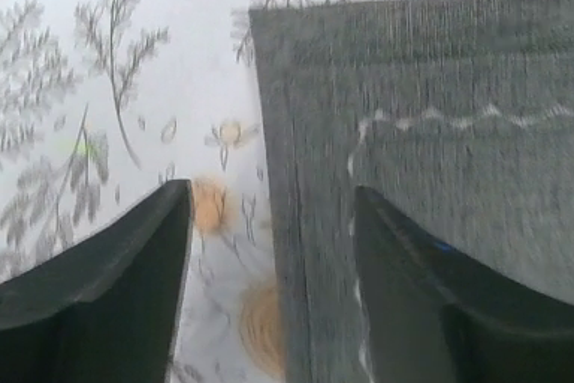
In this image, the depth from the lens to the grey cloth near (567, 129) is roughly 19.1 cm.
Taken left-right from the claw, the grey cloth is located 9.7 cm right.
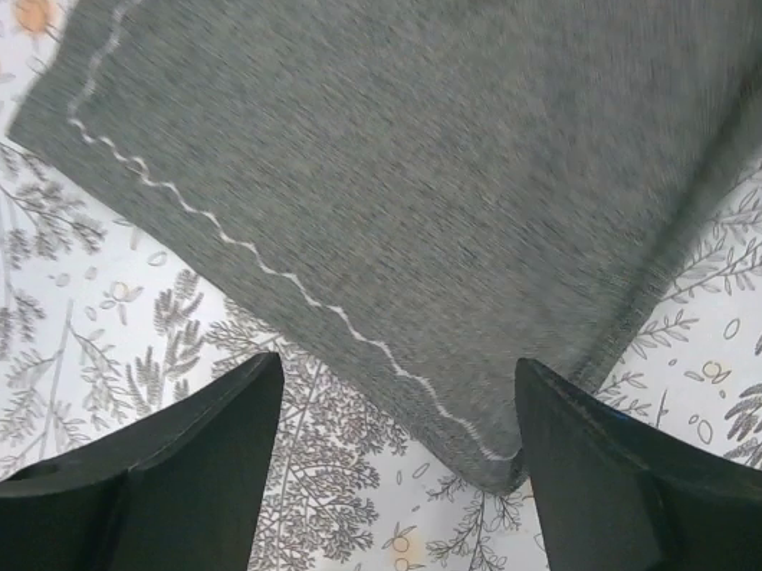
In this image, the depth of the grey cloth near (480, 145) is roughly 21.4 cm.
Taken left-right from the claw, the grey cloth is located 3.1 cm right.
